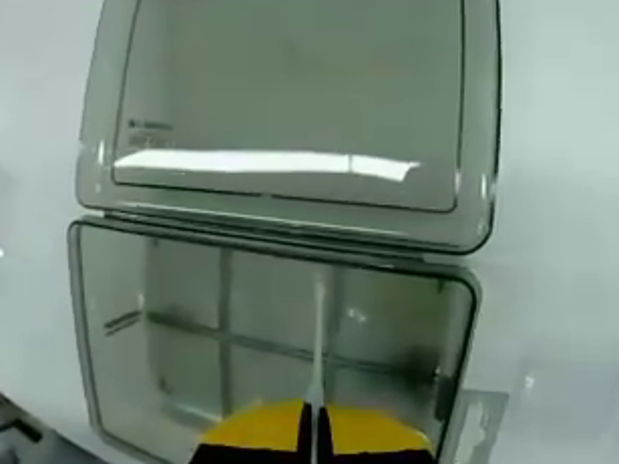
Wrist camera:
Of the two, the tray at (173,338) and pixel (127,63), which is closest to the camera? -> Pixel (127,63).
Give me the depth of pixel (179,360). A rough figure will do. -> About 8 inches.
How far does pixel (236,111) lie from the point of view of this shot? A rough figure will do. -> About 6 inches.
